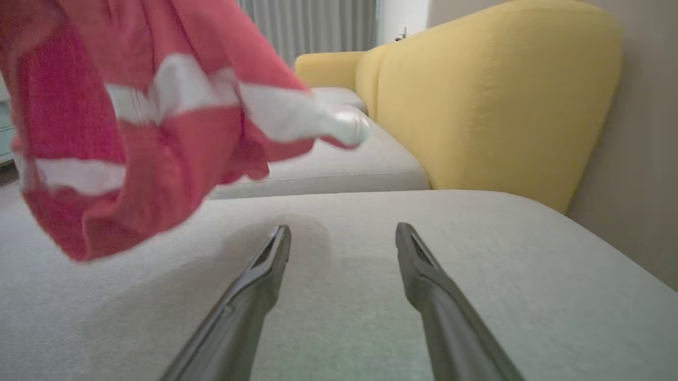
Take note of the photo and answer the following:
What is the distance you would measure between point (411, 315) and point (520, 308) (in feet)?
0.32

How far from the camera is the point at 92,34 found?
0.444 ft

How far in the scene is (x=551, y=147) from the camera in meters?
0.53

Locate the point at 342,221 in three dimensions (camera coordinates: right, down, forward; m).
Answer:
(0.004, 0.013, 0.342)

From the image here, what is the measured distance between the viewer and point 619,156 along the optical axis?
1.675 ft

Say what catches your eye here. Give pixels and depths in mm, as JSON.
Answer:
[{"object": "garment", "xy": [143, 133], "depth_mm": 160}]

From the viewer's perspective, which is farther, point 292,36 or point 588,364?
point 292,36

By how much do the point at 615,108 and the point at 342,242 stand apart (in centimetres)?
64.8

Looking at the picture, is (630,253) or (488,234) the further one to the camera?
(630,253)

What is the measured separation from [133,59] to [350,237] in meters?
0.24

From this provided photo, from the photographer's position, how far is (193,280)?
24.9 centimetres

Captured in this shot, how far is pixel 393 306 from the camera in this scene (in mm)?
224

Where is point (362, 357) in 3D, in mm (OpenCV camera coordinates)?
(17, 105, 187)

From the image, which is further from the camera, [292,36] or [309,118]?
[292,36]

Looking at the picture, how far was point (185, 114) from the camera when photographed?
0.558 ft

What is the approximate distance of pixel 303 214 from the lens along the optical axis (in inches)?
14.25

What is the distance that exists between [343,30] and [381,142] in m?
3.08

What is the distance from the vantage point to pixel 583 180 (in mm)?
587
